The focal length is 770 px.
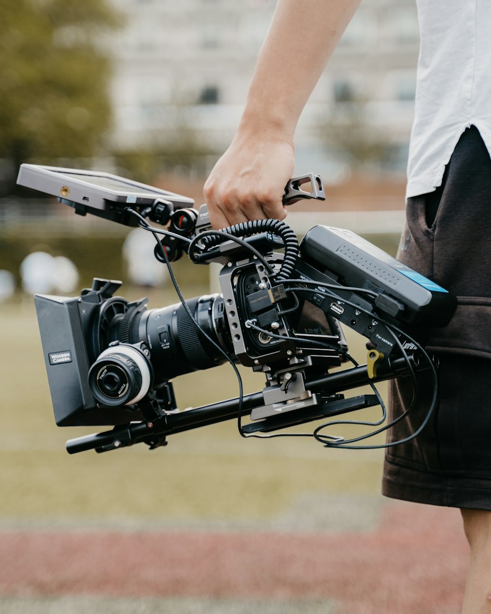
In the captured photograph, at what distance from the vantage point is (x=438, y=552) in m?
2.89

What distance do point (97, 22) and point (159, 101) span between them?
26.5ft

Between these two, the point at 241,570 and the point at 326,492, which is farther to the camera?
the point at 326,492

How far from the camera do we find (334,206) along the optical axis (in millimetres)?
29254

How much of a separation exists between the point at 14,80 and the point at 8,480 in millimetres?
24658

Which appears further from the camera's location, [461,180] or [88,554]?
[88,554]

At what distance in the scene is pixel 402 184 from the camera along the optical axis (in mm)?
31830

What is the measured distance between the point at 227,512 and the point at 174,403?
6.75ft

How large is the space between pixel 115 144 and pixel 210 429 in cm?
2755

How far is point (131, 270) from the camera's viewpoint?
2131cm

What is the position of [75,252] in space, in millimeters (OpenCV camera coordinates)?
(-4861, -1566, 21942)

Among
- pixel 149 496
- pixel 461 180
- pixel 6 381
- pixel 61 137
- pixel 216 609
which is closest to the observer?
pixel 461 180

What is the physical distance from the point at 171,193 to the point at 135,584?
5.04 ft

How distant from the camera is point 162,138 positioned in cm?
3319

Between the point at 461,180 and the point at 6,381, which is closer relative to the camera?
the point at 461,180

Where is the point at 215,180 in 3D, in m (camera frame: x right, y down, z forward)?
(-0.05, -0.19, 1.16)

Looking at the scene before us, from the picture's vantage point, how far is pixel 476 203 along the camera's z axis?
1131mm

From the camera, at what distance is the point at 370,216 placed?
25.0 meters

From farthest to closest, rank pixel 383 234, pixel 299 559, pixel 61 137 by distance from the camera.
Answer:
1. pixel 61 137
2. pixel 383 234
3. pixel 299 559

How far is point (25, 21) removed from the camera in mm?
26282

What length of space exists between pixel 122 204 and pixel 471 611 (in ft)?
2.95

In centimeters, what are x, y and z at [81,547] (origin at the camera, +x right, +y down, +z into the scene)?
(-62, 91, 289)

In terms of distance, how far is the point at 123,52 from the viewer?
1509 inches
